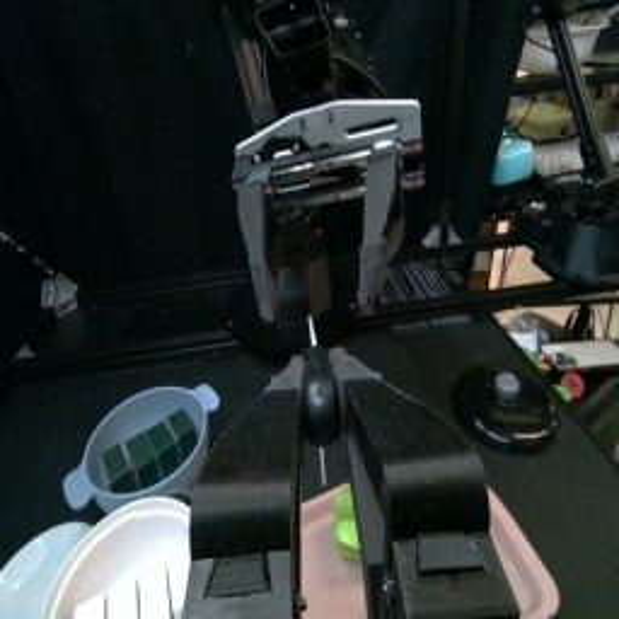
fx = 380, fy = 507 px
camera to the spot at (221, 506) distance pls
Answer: 7cm
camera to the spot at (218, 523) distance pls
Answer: 7cm
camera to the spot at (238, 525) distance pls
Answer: 7cm
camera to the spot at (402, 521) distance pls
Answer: 7cm
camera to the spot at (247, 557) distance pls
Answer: 7cm
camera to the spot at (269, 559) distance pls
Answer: 7cm
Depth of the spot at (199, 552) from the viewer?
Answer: 7cm
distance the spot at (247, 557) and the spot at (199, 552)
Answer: 1cm
